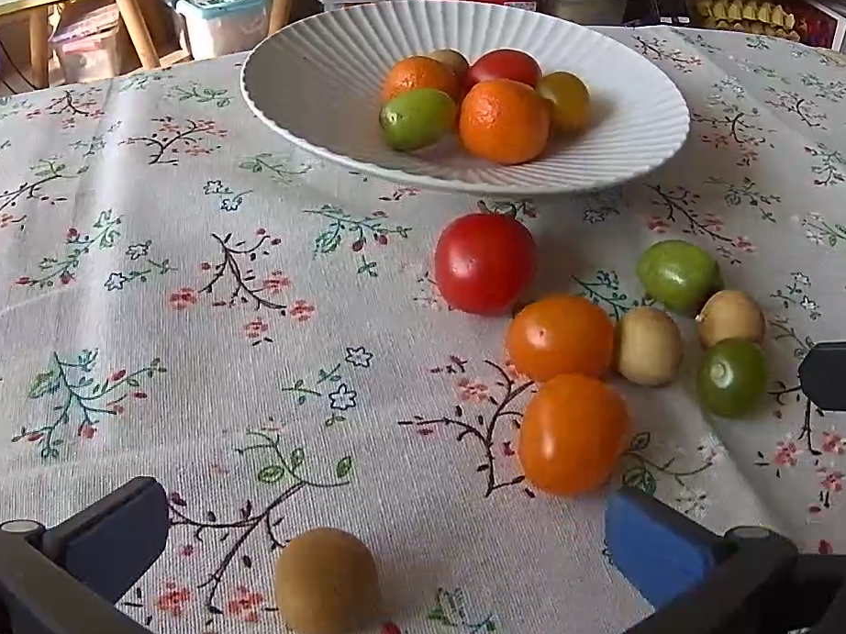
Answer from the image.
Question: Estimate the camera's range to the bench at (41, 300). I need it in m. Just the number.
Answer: 0.243

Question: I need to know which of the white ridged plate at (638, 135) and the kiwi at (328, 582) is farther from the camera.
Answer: white ridged plate

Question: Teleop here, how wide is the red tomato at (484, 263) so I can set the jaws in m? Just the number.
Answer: 0.036

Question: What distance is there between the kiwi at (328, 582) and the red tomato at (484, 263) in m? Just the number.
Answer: 0.121

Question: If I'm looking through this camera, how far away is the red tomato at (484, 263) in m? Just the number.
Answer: 0.229

